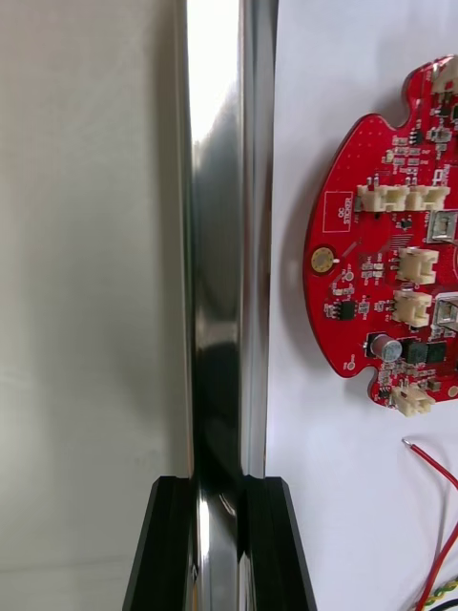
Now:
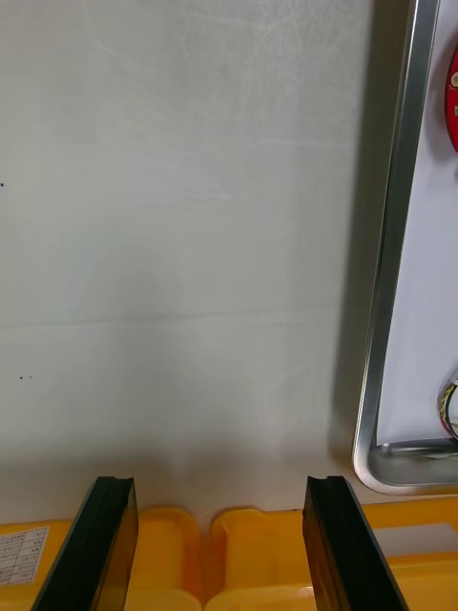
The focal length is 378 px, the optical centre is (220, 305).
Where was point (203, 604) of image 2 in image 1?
out of view
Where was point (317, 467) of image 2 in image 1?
out of view
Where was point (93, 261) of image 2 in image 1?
out of view
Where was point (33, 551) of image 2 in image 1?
out of view
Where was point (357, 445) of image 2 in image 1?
out of view
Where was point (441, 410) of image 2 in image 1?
out of view
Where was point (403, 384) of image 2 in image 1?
out of view
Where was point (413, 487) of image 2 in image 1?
out of view
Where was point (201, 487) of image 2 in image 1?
out of view
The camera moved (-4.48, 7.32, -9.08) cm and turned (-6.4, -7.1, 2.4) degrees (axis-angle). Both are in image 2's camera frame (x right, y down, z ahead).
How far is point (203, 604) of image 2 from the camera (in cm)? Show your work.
Same point in image 1: out of view, so can't triangulate
Depth by eye ~ 25.2 cm
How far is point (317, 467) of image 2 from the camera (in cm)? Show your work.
Same point in image 1: out of view, so can't triangulate
Depth by eye ~ 29.0 cm
